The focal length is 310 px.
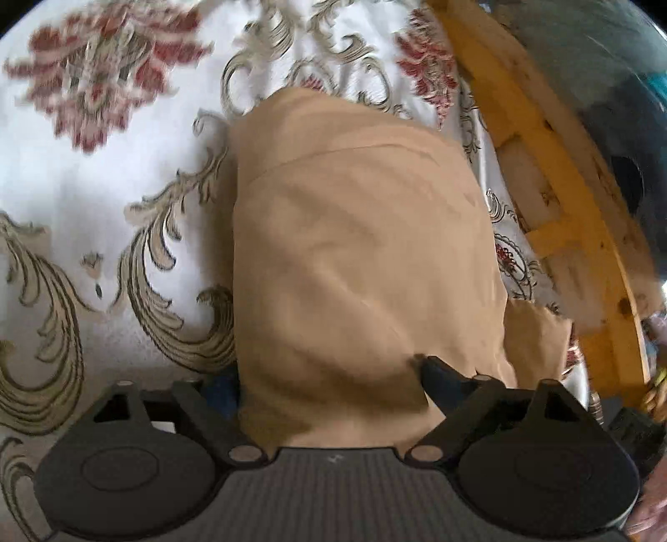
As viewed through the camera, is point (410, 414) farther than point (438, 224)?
No

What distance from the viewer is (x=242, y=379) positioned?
124 mm

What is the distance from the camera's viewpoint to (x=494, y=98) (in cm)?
38.8

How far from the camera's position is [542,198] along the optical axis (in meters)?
0.399

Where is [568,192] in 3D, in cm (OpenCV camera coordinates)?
(35.0, -14.3, 35.2)

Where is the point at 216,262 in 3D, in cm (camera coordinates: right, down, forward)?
(-7.0, -1.4, 16.9)

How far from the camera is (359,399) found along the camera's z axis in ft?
0.398

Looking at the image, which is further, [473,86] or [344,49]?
[473,86]

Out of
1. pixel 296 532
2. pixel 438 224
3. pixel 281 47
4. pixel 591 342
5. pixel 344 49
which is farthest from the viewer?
pixel 591 342

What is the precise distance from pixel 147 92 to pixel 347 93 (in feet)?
0.656

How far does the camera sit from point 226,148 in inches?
7.62

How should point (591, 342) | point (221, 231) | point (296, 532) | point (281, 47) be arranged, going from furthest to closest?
point (591, 342), point (281, 47), point (221, 231), point (296, 532)

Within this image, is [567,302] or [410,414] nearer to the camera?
[410,414]

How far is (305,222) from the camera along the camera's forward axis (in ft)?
0.414

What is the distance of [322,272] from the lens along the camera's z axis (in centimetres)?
12.0

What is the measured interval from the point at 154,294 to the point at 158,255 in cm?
2.2

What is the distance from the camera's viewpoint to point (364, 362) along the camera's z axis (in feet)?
0.391

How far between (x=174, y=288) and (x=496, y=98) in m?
0.523

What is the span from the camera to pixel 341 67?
270 millimetres

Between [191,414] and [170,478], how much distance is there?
0.090ft

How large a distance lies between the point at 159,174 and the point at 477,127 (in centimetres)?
43.1

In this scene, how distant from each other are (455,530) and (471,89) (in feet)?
1.866

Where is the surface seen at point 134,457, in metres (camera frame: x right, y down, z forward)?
(-0.045, 0.037, 0.049)
